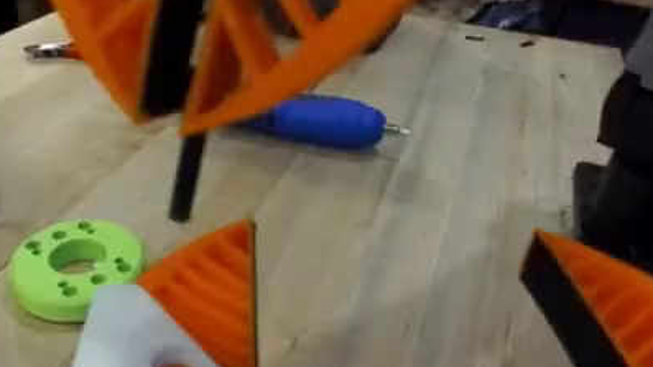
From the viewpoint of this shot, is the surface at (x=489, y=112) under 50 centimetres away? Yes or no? no
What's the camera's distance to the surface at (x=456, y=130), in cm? Around 65.0 centimetres.
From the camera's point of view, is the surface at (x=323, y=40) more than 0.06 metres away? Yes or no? yes
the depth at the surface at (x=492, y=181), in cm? Looks like 57.0 centimetres.
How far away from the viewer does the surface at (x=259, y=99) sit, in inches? Roughly 4.4 inches.
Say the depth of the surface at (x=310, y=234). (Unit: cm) Looks like 46.8 centimetres.
